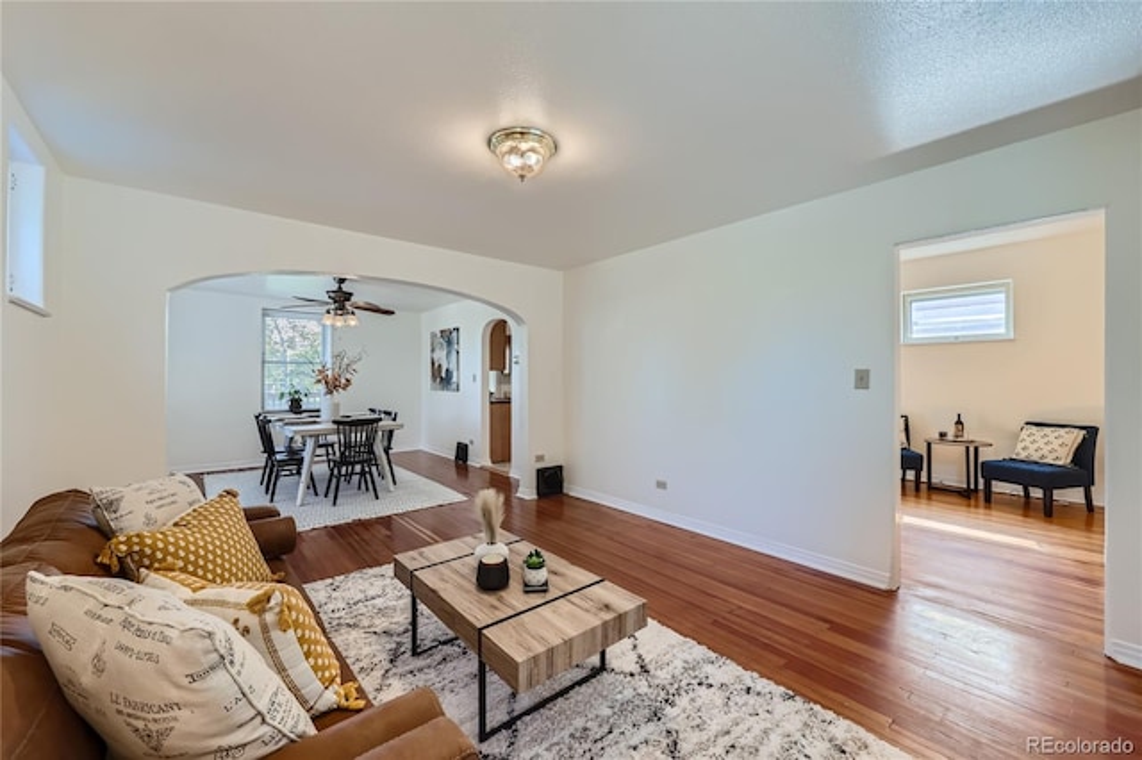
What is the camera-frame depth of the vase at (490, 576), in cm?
190.7
